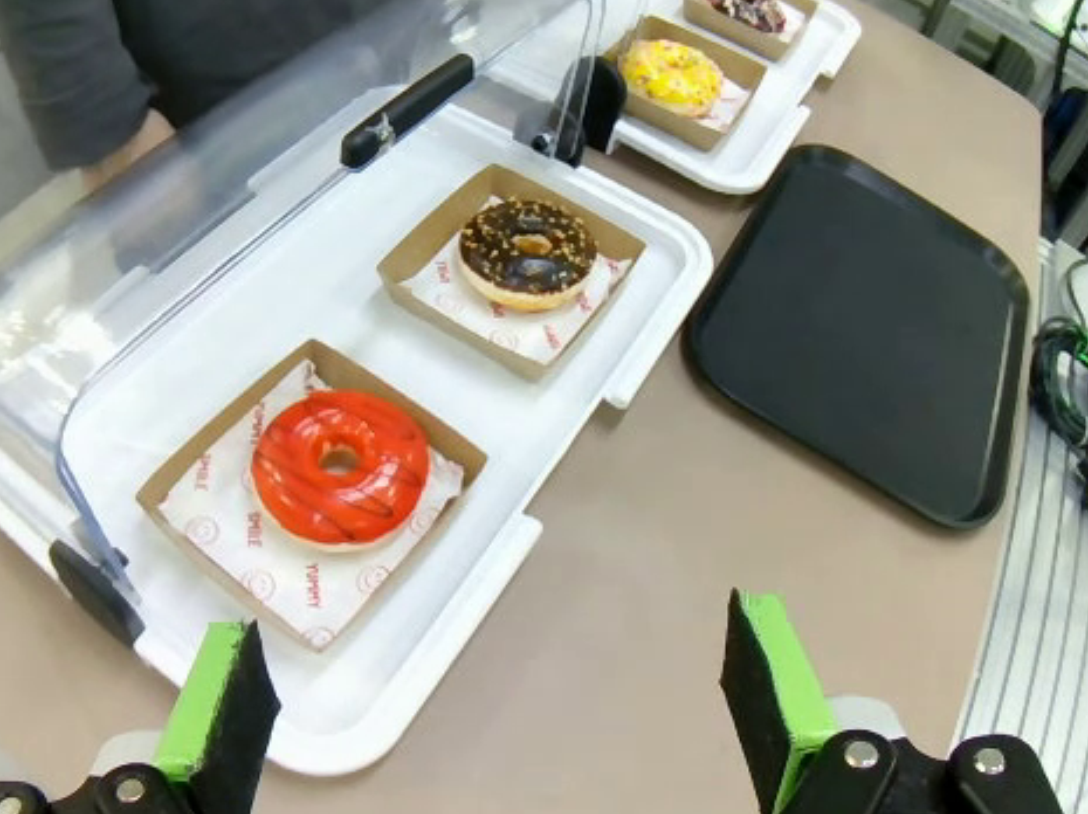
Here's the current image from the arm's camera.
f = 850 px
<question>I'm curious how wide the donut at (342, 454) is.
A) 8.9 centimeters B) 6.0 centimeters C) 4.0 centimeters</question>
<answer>A)</answer>
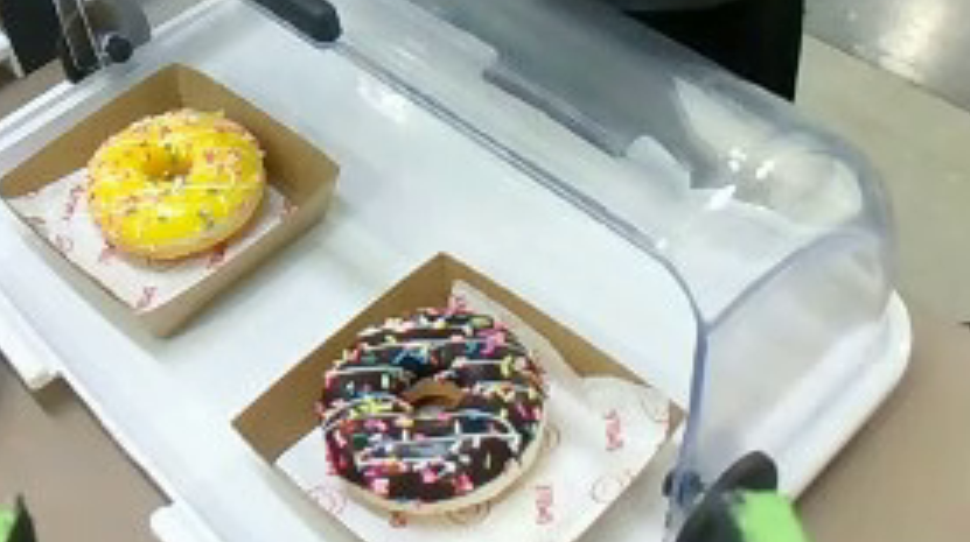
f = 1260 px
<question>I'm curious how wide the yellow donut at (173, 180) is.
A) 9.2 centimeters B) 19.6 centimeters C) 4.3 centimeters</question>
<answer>A)</answer>
